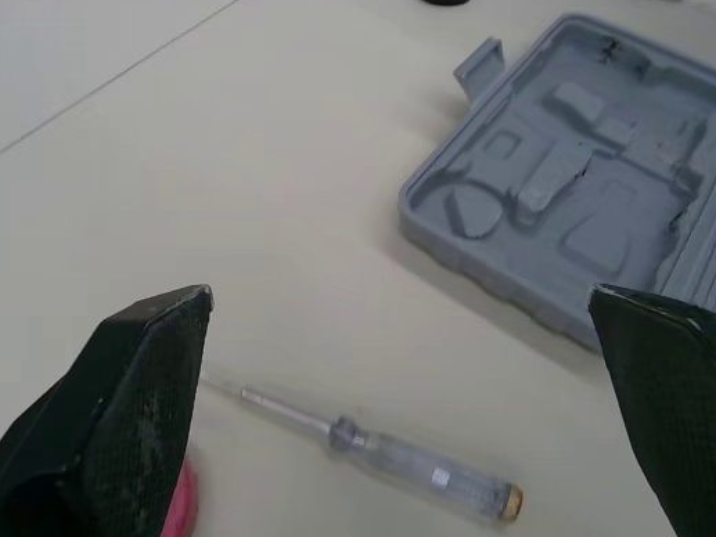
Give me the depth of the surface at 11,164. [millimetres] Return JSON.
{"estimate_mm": 282}
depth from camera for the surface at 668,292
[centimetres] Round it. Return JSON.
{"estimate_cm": 23}
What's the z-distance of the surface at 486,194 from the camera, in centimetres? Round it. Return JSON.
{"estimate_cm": 26}
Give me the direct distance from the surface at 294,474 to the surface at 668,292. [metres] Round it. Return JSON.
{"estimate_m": 0.17}
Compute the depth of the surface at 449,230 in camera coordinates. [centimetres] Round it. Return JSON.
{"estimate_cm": 25}
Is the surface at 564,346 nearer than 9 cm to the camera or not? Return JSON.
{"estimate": false}
